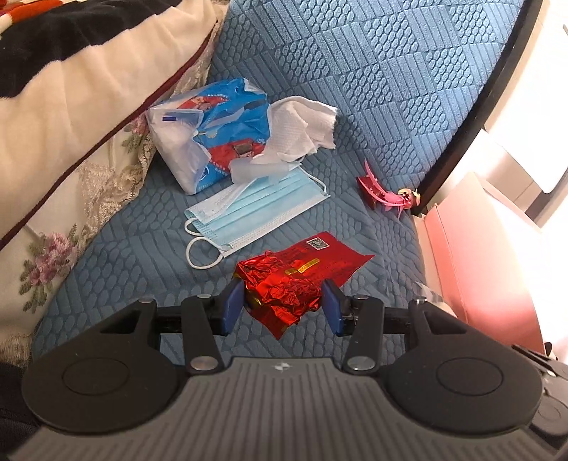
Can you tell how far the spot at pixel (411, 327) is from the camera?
79 mm

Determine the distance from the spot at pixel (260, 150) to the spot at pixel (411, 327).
289 mm

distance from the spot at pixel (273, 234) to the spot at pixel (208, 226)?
64 mm

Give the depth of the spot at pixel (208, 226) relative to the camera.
240 mm

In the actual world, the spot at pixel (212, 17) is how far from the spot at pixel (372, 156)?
293 mm

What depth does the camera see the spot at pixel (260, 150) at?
328 mm

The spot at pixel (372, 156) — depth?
368 mm

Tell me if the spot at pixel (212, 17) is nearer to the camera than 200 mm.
no

